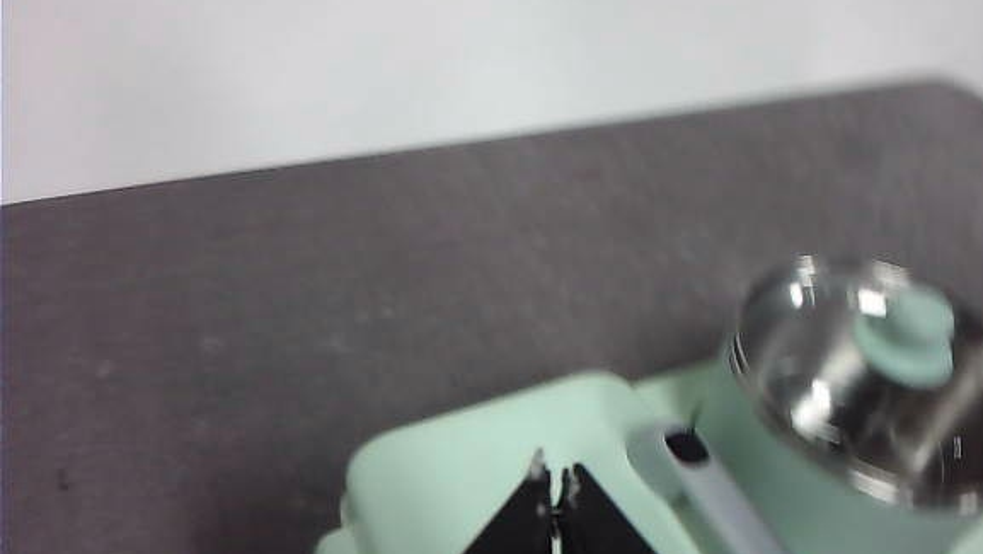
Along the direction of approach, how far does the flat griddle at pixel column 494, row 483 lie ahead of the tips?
216 mm

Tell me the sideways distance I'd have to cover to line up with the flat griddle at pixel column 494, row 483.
Left 32 mm

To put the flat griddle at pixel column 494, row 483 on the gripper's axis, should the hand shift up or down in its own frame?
Down

